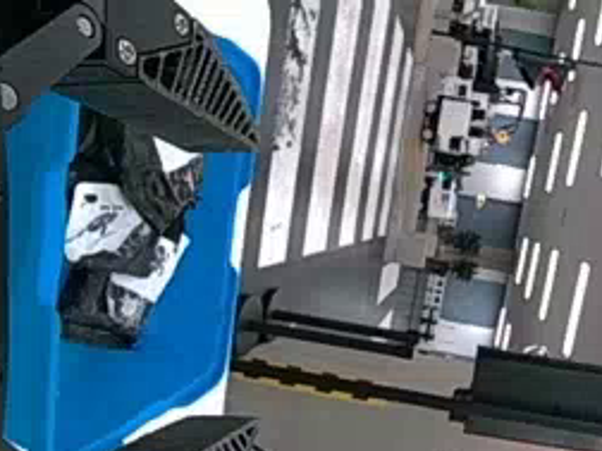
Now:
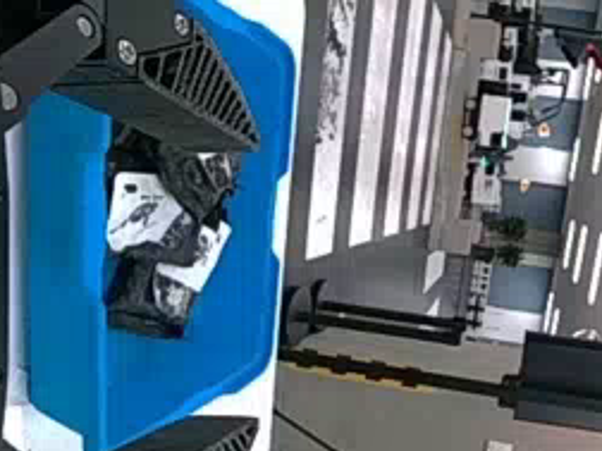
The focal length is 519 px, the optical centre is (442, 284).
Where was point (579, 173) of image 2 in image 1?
[533, 190]
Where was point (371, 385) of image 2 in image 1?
[321, 397]
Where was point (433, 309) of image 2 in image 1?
[386, 321]
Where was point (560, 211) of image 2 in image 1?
[514, 227]
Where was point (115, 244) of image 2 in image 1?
[71, 253]
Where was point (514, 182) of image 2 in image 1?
[470, 197]
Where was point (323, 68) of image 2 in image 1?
[283, 75]
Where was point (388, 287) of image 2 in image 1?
[342, 298]
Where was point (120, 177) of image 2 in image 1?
[81, 187]
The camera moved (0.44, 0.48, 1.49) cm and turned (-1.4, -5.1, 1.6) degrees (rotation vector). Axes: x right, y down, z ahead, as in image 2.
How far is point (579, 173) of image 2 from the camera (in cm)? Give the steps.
In image 1: (533, 190)
Lens distortion: small
Without the rotation = (533, 190) rotated by (1.4, 5.1, -1.6) degrees = (579, 172)
Parallax in y = 172 - 173 = -1 px, too small to triangulate
Depth by eye ~ 910.4 cm
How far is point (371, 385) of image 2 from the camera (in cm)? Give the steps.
In image 1: (321, 397)
Lens distortion: small
Without the rotation = (321, 397) rotated by (1.4, 5.1, -1.6) degrees = (372, 385)
Parallax in x = 372 - 371 = 1 px, too small to triangulate
Depth by eye ~ 269.5 cm
